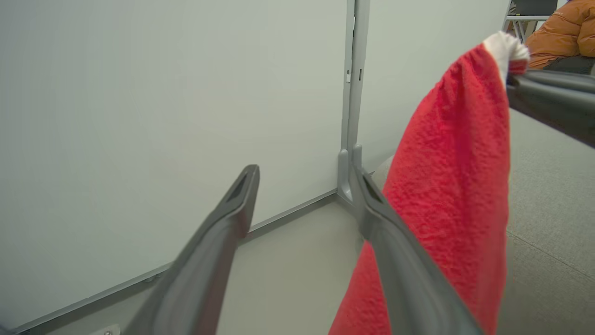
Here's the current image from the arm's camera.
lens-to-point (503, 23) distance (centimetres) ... 97
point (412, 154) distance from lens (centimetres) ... 15
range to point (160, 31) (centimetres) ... 41
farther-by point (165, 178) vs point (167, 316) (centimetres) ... 49
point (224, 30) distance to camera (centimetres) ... 47
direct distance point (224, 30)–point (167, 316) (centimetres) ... 56
